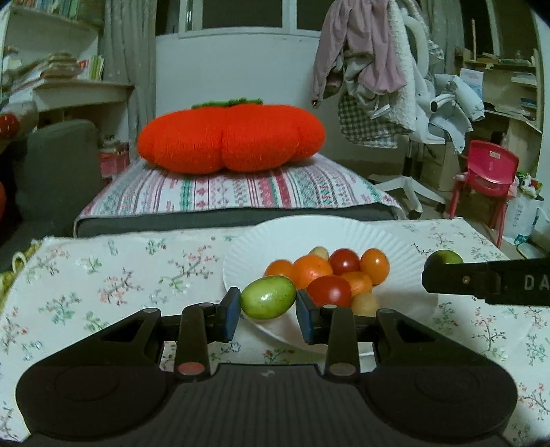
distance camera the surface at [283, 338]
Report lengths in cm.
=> 16.1
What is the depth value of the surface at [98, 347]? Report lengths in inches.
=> 2.4
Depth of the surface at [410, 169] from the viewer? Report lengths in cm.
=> 127.6
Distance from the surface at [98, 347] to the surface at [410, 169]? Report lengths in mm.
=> 1552
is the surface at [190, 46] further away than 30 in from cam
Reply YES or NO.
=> YES.
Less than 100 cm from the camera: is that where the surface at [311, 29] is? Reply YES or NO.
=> NO.
